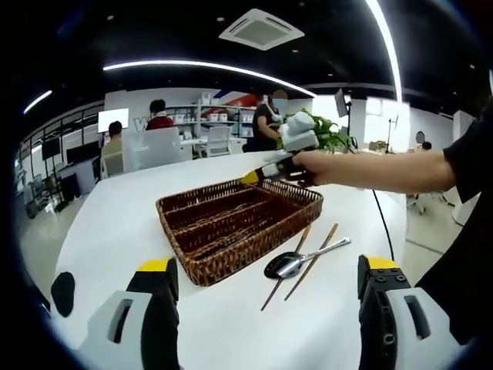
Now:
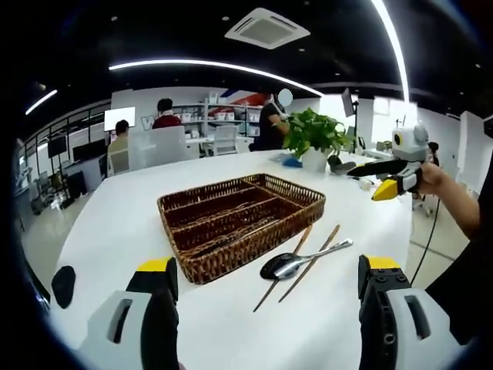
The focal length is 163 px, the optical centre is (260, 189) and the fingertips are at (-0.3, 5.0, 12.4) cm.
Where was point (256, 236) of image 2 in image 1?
[259, 236]
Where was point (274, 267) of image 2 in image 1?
[277, 266]
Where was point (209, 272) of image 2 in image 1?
[214, 273]
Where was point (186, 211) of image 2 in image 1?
[185, 213]
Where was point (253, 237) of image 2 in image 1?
[257, 237]
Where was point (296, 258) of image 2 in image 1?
[298, 257]
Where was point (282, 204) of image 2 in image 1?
[280, 205]
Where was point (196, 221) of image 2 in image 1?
[196, 223]
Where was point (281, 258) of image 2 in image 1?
[283, 257]
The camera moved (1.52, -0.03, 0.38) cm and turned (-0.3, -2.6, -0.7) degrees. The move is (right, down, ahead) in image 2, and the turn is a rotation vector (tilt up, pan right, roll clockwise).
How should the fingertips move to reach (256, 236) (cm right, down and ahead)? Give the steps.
In image 1: (259, 236)
Lens distortion: small
With the camera's turn undone = (259, 236) rotated by (0.3, 2.6, 0.7) degrees = (266, 235)
Shift in x = 266 - 256 = 10 px
Pixels from centre = 266 - 260 = 6 px
Depth = (focal length * move right - pixels from centre * move ahead) / shift = (163 * 1.52 - 6 * 0.38) / 10 = (247.76 - 2.28) / 10 = 245.48 / 10 = 24.5 cm
Right of the camera ~ -0.6 cm
Down from the camera ~ 7.3 cm
From the fingertips = (right, down, depth) - fingertips = (-0.6, 7.3, 24.5) - (-0.3, 5.0, 12.4) = (-0.3, 2.3, 12.1) cm
Between the fingers? no
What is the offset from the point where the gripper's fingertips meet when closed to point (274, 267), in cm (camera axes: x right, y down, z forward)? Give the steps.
In image 1: (277, 266)
Lens distortion: small
With the camera's turn undone = (277, 266) rotated by (0.3, 2.6, 0.7) degrees = (284, 266)
Shift in x = 284 - 274 = 10 px
Pixels from centre = 284 - 260 = 24 px
Depth = (focal length * move right - pixels from centre * move ahead) / shift = (163 * 1.52 - 24 * 0.38) / 10 = (247.76 - 9.12) / 10 = 238.64 / 10 = 23.9 cm
Right of the camera ~ 2.2 cm
Down from the camera ~ 12.4 cm
From the fingertips = (right, down, depth) - fingertips = (2.2, 12.4, 23.9) - (-0.3, 5.0, 12.4) = (2.5, 7.4, 11.5) cm
Between the fingers? no
